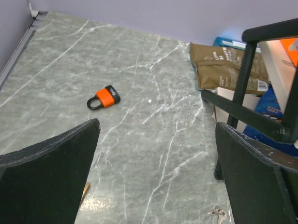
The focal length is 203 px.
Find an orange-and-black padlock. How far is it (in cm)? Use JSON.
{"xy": [103, 98], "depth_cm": 46.4}
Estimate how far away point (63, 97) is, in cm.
46.0
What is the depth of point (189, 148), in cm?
47.3
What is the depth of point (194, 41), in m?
0.713
